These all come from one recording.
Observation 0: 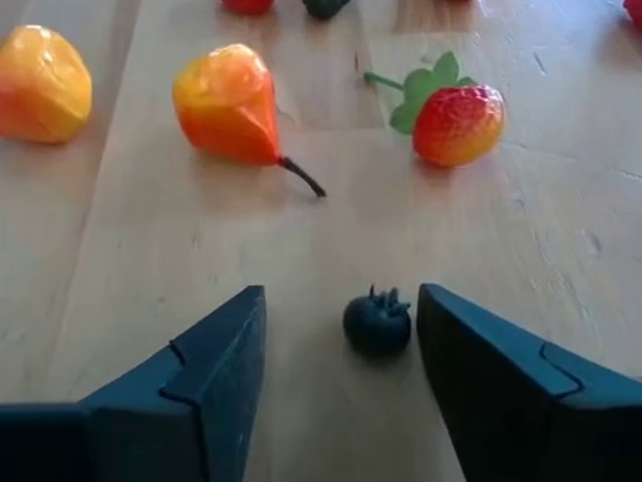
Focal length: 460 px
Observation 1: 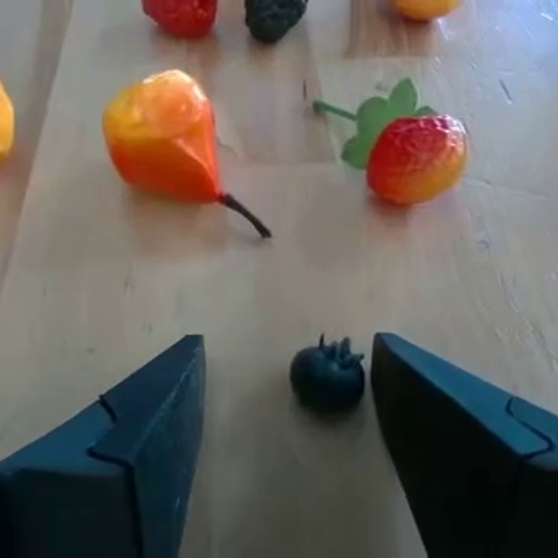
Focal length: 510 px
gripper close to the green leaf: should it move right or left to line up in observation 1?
Right.

